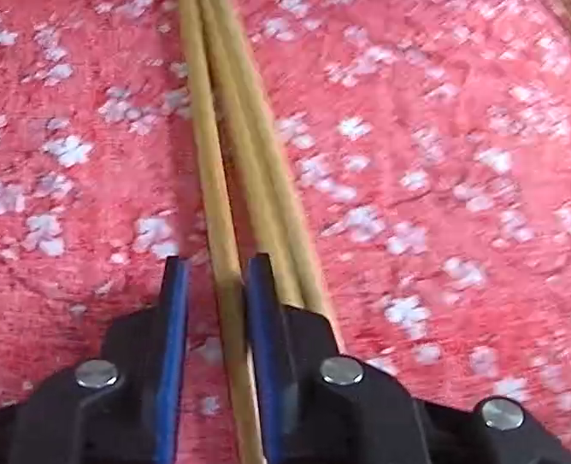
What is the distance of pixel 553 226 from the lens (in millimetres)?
180

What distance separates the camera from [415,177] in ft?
0.575

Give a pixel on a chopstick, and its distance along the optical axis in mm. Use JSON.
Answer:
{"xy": [208, 135], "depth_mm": 157}

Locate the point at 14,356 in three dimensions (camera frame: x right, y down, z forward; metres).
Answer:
(-0.065, 0.033, 0.115)

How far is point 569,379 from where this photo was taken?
14.9 cm

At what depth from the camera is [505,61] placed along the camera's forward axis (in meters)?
0.227

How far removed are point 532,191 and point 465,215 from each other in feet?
0.124

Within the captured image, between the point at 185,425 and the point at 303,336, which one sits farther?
the point at 185,425

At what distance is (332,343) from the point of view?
95 mm

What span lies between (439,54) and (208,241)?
139mm

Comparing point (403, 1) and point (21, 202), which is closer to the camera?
point (21, 202)

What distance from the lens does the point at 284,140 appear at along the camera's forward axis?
0.169 meters

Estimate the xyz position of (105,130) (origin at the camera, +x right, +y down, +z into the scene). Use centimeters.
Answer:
(-5.5, -3.1, 15.3)

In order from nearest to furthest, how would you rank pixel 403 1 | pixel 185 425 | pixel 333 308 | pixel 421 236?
pixel 185 425
pixel 333 308
pixel 421 236
pixel 403 1

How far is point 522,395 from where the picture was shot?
143 mm

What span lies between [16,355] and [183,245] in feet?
0.176

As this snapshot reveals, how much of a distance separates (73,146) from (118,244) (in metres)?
0.036

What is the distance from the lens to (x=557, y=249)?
6.87 inches
